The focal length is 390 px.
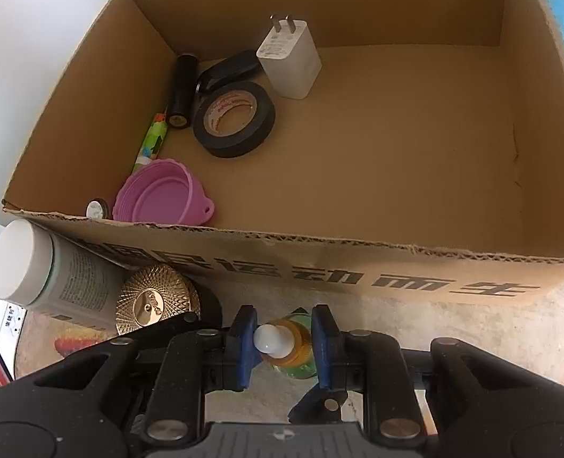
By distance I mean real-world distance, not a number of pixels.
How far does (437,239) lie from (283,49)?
6.40 inches

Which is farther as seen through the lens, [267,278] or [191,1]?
[191,1]

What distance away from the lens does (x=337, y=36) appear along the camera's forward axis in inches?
11.54

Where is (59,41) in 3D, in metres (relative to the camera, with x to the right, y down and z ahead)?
(-0.510, -0.425, 0.734)

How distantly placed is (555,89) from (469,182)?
0.321 feet

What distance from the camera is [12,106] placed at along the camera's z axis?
0.677 metres

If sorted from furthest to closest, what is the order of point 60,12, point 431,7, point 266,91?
point 60,12 → point 266,91 → point 431,7

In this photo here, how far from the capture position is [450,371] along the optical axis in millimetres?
74

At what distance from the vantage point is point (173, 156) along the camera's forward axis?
31.2 centimetres

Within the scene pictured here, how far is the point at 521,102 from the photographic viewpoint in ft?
0.668

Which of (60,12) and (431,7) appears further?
(60,12)

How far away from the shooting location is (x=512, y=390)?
0.061 meters

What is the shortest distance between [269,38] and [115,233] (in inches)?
7.07

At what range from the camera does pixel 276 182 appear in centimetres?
27.2

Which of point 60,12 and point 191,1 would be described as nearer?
point 191,1

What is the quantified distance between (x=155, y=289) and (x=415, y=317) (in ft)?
0.490

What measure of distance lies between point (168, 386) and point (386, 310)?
0.558 ft

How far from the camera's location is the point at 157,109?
32.7cm

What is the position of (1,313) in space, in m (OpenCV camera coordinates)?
(-0.416, 0.128, 0.473)

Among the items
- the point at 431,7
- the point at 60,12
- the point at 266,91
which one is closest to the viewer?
the point at 431,7

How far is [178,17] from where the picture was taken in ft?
0.976

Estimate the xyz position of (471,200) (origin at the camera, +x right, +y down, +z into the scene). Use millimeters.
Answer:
(116, -17, 223)

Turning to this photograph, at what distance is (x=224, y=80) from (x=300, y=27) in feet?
0.280
